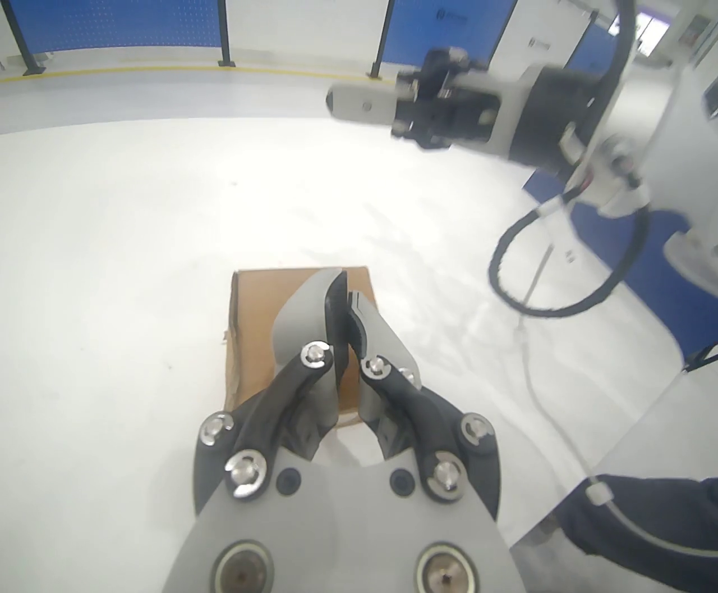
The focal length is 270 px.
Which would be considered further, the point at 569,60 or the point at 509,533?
the point at 569,60

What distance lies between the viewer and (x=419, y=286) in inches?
11.28

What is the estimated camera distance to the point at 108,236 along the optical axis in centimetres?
24.6

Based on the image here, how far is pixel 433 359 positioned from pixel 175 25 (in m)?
3.267

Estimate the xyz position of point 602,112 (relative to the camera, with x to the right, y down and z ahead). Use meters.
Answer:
(0.122, -0.089, 0.117)

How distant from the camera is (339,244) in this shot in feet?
0.982

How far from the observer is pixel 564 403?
0.778 feet

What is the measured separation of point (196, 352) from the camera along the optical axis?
0.202 meters

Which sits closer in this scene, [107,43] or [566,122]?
[566,122]

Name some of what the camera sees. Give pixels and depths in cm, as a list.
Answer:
- carton (253, 327): 13.9 cm

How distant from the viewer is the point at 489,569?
46mm

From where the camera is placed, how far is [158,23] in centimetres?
195.6

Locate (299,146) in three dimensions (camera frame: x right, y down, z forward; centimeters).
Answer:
(-7.5, -23.0, 40.8)

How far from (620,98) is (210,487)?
0.715 ft

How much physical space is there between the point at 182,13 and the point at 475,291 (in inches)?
125.44

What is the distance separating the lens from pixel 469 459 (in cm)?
6.7

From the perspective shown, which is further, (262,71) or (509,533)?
(262,71)

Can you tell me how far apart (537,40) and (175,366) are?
182.36 inches
